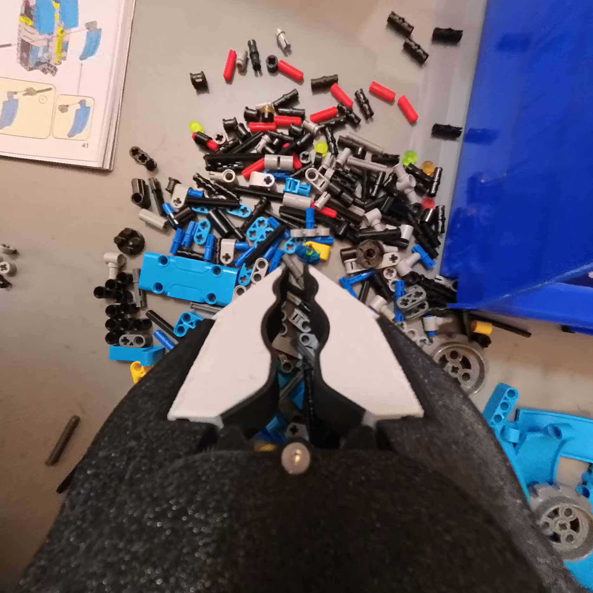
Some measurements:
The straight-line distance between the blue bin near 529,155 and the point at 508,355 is eleven centimetres.
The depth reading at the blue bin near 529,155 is nine centimetres.
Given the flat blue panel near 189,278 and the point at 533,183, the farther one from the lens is the flat blue panel near 189,278.
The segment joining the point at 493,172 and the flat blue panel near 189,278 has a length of sixteen centimetres.
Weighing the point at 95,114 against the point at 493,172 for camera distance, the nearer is the point at 493,172.
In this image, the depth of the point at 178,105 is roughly sixteen centimetres.
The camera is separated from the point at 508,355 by fifteen centimetres.
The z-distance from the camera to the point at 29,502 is sixteen centimetres.
